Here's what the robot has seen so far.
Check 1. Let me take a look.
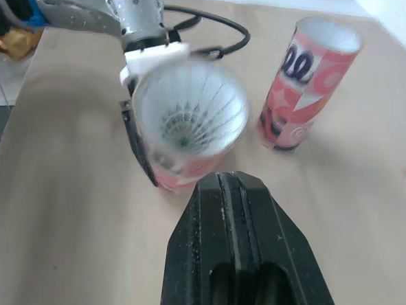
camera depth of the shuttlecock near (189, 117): 207 mm
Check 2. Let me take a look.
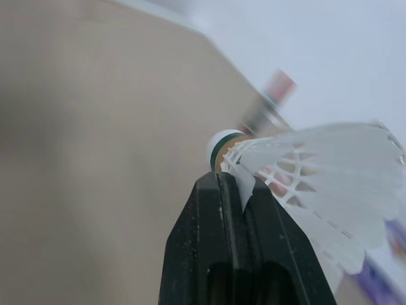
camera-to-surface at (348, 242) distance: 122 mm
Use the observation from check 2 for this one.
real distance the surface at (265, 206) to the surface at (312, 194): 60 mm
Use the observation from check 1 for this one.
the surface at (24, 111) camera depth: 328 mm
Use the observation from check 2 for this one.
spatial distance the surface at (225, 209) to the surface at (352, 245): 88 mm
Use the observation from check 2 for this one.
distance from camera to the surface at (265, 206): 69 mm
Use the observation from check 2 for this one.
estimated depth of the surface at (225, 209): 68 mm
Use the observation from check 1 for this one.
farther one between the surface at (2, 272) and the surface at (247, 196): the surface at (2, 272)
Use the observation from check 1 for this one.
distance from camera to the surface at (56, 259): 229 mm
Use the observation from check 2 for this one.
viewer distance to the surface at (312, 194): 119 mm
